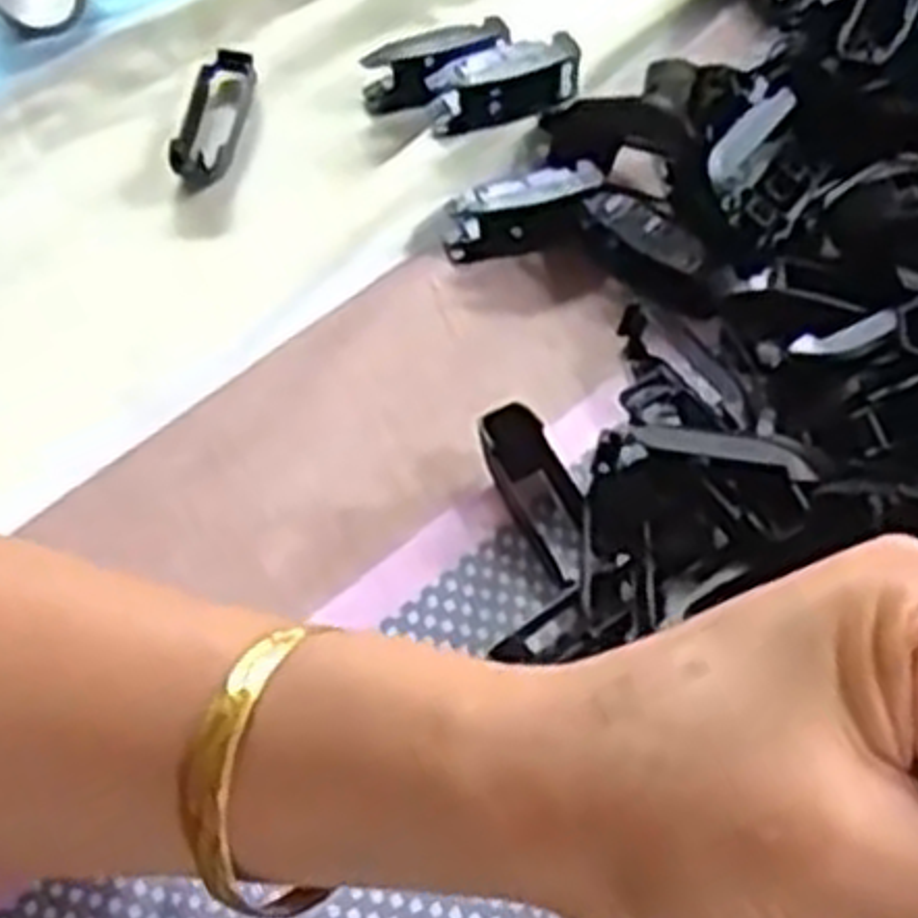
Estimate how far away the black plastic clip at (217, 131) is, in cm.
45.4
